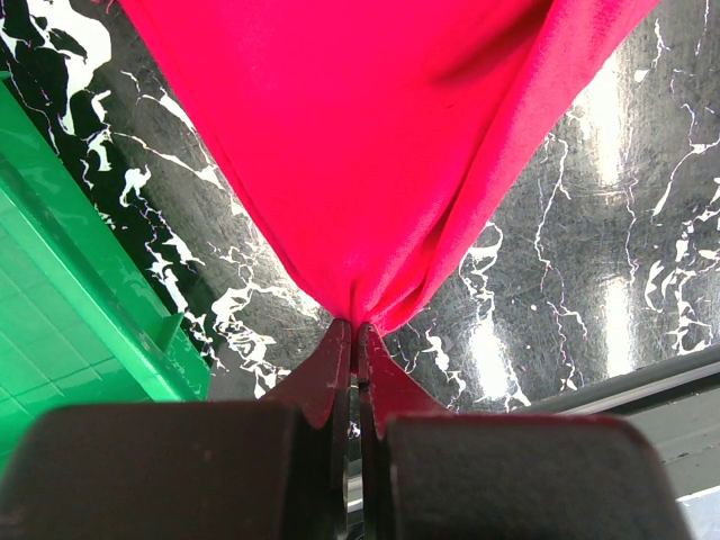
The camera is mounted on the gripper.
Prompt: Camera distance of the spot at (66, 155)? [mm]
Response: About 197 millimeters.

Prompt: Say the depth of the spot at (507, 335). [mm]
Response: 275 millimeters, roughly.

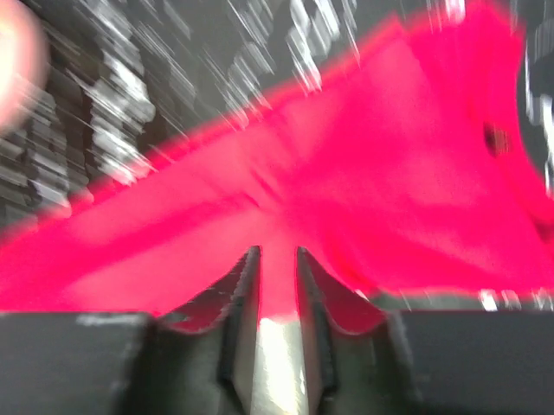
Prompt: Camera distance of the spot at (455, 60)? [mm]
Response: About 275 millimeters.

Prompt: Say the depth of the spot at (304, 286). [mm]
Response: 103 millimeters, roughly.

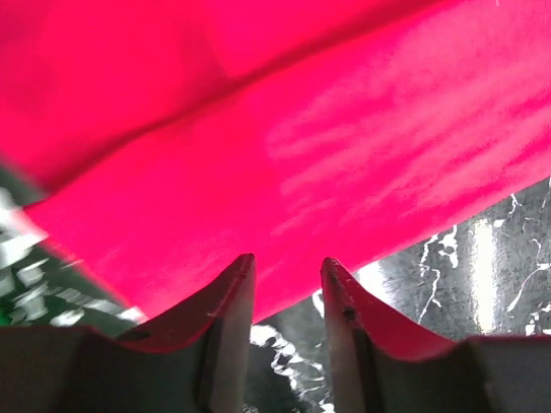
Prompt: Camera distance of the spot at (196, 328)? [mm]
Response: About 80 millimeters.

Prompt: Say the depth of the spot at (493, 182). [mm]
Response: 203 millimeters, roughly.

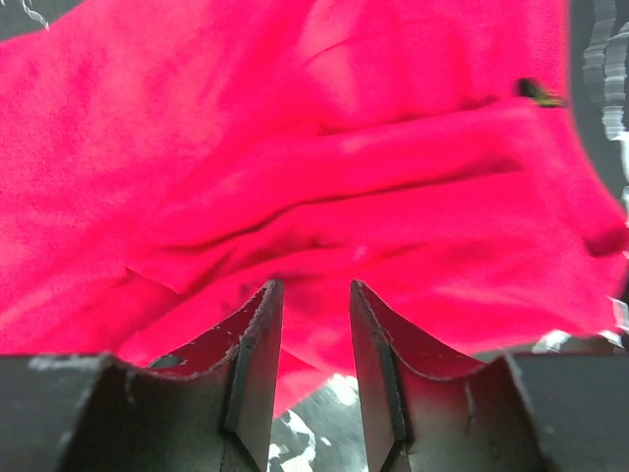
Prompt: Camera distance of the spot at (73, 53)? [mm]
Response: About 159 millimeters.

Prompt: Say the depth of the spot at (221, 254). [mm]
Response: 166 millimeters, roughly.

